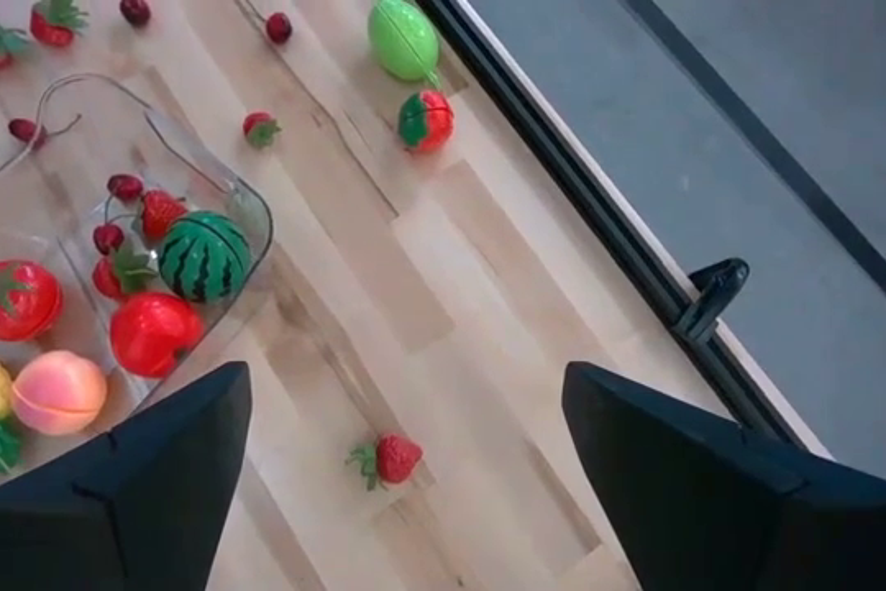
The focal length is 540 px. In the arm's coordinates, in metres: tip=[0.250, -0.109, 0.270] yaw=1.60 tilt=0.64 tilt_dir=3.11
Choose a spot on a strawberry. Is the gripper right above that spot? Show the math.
Strawberry: pixel (394, 457)
Going straight down, the gripper lands at: (369, 430)
Gap right in the picture: about 0.015 m
Gap up in the picture: about -0.018 m
Picture right, in the arm's axes = (cos(yaw), sin(yaw)) = (cos(1.60), sin(1.60)) = (-0.029, 1.000)
Picture up, in the arm's axes = (-sin(yaw), cos(yaw)) = (-1.000, -0.029)
Move = gap right * picture right + gap up * picture up = 0.015 * (-0.029, 1.000) + (-0.018) * (-1.000, -0.029) = (0.018, 0.016) m
New position = tip + move = (0.250, -0.109) + (0.018, 0.016) = (0.268, -0.093) m
Distance to move = sqrt(0.018^2 + 0.016^2) = 0.024 m
Lined up (within 0.02 m)? 0.024 >= 0.02, so no
